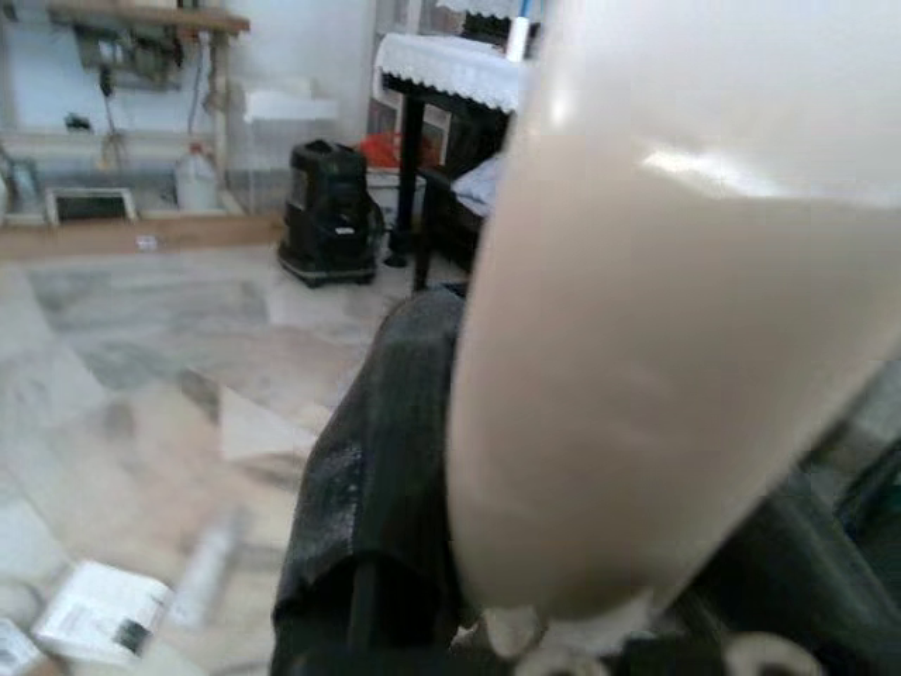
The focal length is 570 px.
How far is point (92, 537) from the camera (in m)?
0.930
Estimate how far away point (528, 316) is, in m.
0.070
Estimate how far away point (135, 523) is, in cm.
96.4
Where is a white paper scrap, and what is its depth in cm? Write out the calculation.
Location: (100, 607)
Opposite edges: (56, 591), (148, 637)
Size in the image = √((148 − 56)² + (637 − 591)²) = 103 px
Real size ≈ 14.7 cm
Depth = focal length × real size / size in the image = 570 × 14.7 / 103 = 81.3 cm
